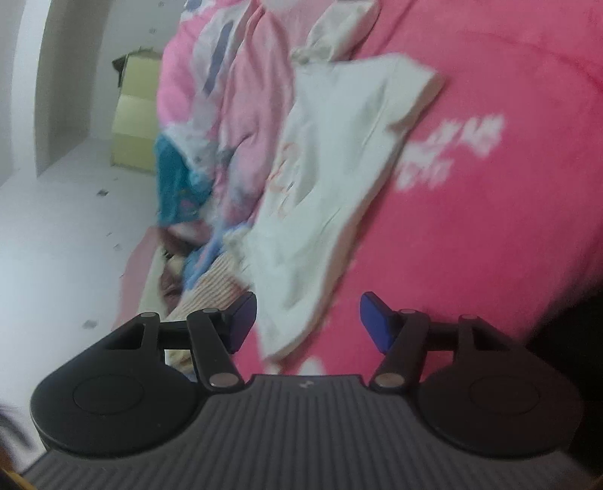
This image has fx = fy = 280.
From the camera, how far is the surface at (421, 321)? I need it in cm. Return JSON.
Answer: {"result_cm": 8.9}
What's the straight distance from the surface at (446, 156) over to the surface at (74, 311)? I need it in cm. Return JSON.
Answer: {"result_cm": 180.7}
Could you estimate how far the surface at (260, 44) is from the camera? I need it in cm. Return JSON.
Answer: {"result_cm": 48.2}
